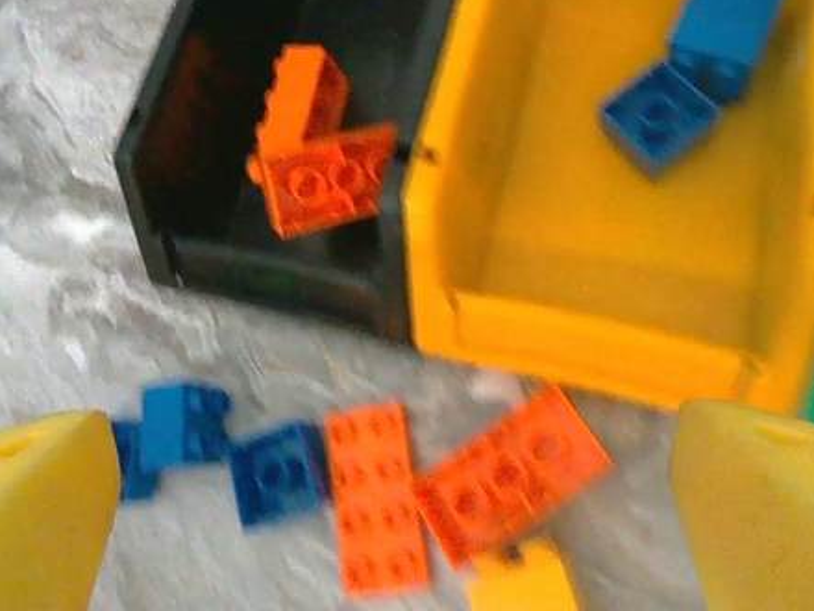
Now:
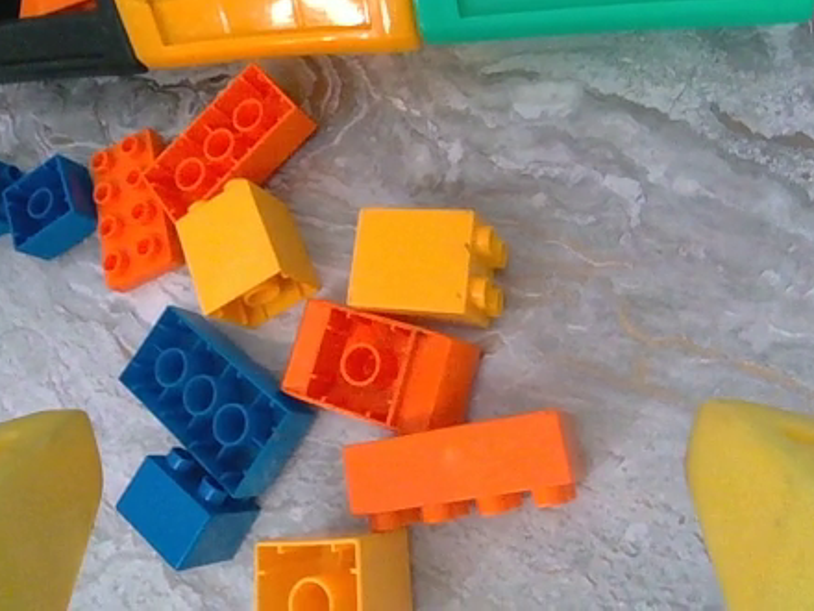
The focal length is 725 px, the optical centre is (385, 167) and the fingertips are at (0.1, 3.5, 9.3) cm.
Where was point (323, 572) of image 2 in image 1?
out of view
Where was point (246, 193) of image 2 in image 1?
[561, 579]
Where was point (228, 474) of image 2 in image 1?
out of view
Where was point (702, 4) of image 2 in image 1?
out of view
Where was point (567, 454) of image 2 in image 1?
out of view
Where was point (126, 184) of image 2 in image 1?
[374, 471]
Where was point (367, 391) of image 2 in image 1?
out of view
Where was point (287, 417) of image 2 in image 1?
out of view
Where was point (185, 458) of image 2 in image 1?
out of view
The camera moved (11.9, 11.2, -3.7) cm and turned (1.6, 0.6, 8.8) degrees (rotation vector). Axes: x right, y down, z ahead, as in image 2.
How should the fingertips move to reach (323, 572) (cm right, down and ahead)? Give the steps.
In image 1: out of view, so can't triangulate
Depth ≈ 19.4 cm
Right of the camera ≈ -1.7 cm
Down from the camera ≈ 11.0 cm
From the fingertips = (right, down, depth) - fingertips = (-1.7, 11.0, 19.4) - (0.1, 3.5, 9.3) = (-1.8, 7.5, 10.1) cm
Between the fingers? no
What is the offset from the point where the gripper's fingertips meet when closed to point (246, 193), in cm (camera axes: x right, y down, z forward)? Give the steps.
In image 1: (561, 579)
Lens distortion: small
Without the rotation = (561, 579) rotated by (-1.6, -0.6, -8.8) degrees = (619, 573)
Shift in y = 573 - 193 = 380 px
Pixels from centre = 573 - 167 = 406 px
Depth = (focal length · move down - pixels from centre · move ahead) / shift = (725 · 11.2 - 406 · (-3.7)) / 380 = (8120 - (-1502.2)) / 380 = 9622.2 / 380 = 25.3 cm
Right of the camera = (x - centre x) · depth / focal length = (246 - 385) · 25.3 / 725 = -4.9 cm
Down from the camera = (y - centre y) · depth / focal length = (193 - 167) · 25.3 / 725 = 0.9 cm
From the fingertips = (right, down, depth) - fingertips = (-4.9, 0.9, 25.3) - (0.1, 3.5, 9.3) = (-5.0, -2.6, 16.0) cm
Between the fingers? no
